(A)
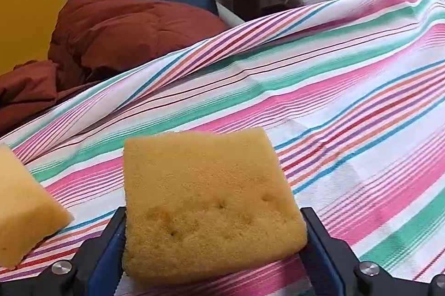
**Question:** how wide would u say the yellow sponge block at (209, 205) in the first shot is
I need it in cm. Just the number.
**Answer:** 6.5

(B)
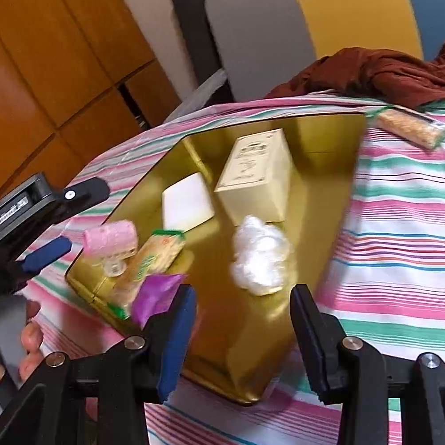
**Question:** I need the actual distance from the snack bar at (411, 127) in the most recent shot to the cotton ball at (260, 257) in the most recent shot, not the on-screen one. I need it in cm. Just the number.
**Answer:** 23.2

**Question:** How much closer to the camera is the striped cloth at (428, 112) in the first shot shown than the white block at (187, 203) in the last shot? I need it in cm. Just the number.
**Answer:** 17.5

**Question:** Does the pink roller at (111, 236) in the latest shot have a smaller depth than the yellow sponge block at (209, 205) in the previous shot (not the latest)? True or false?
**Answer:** false

